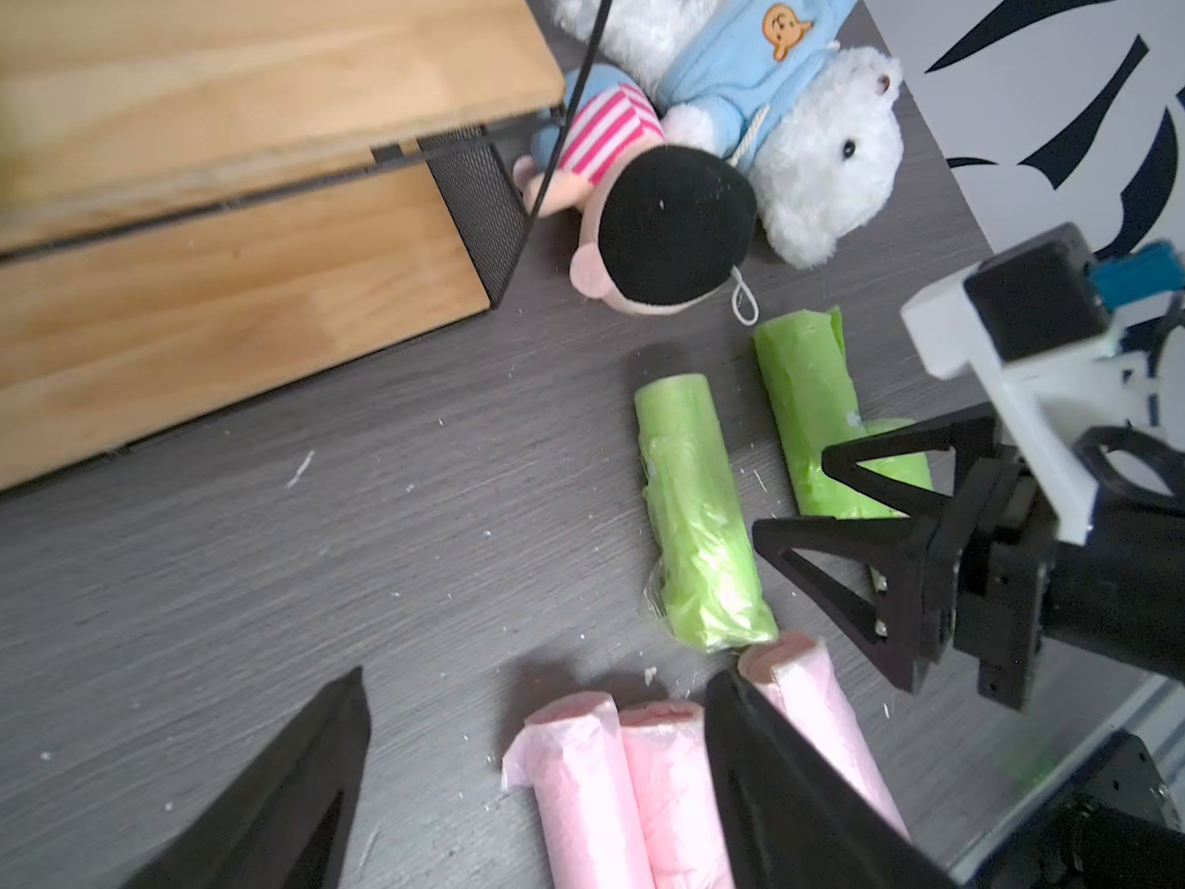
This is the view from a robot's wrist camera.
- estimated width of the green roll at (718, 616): 5 cm
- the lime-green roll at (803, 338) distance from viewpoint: 35 cm
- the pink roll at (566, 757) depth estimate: 25 cm
